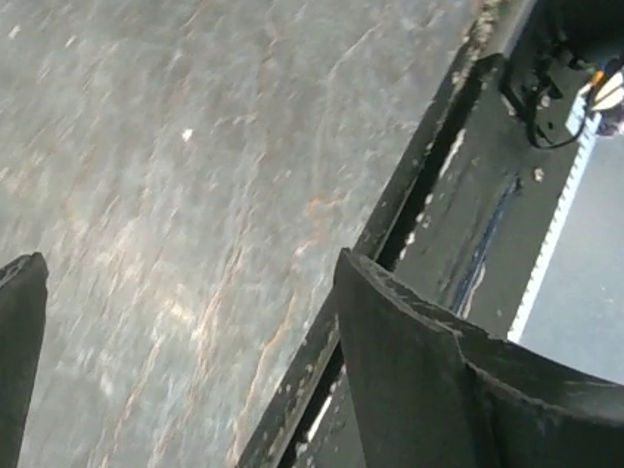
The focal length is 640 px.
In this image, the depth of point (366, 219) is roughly 398 mm.
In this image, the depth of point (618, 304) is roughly 573 mm.
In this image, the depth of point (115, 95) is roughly 291 mm.
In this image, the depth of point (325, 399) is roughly 371 mm.
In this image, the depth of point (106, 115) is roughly 288 mm.
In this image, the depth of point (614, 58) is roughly 524 mm.
